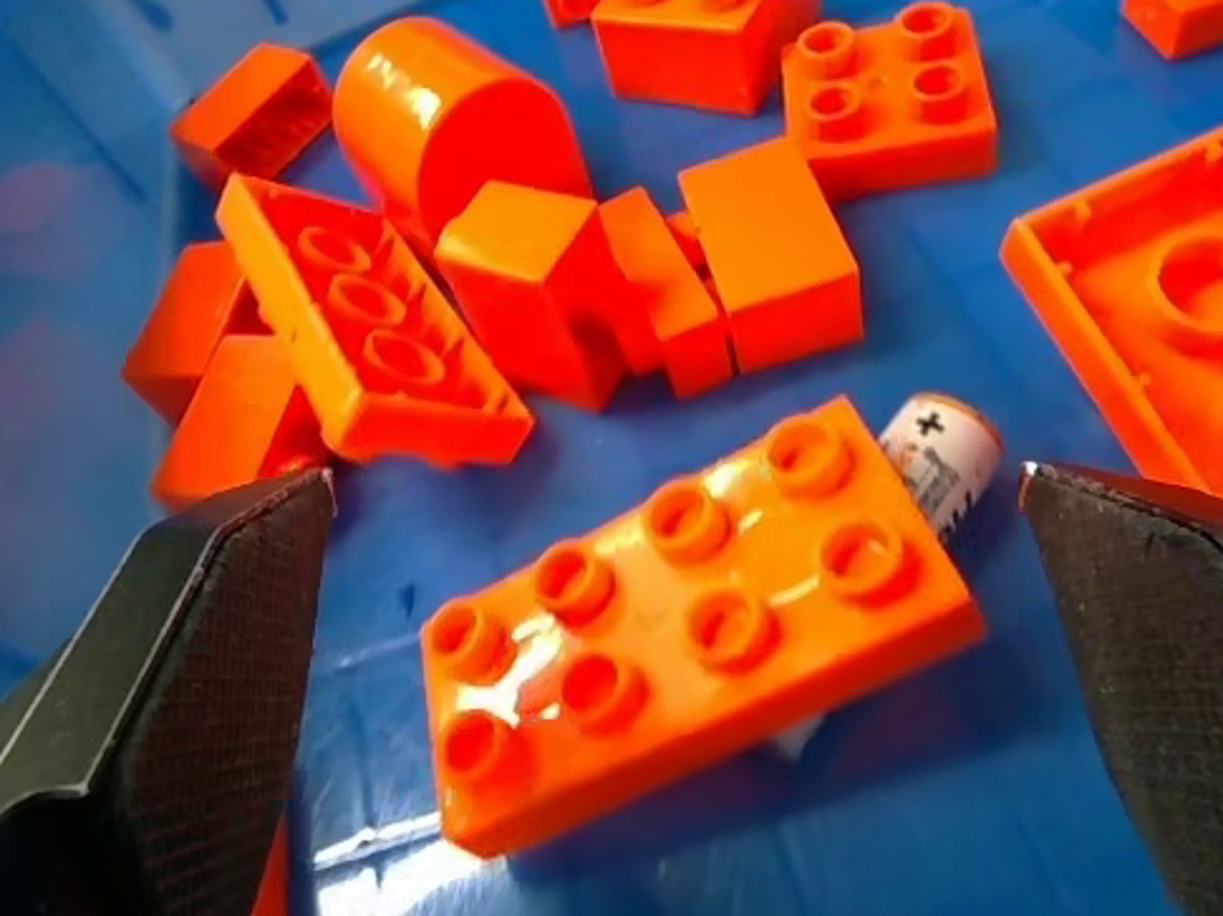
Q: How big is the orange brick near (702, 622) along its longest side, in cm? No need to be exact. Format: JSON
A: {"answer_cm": 6}
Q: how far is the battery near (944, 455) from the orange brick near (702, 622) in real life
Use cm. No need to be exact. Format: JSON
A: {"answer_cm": 4}
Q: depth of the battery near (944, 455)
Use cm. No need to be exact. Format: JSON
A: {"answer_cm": 12}
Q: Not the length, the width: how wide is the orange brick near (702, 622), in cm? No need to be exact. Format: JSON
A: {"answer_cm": 3}
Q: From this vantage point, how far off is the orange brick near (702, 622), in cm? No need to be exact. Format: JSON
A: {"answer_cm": 11}
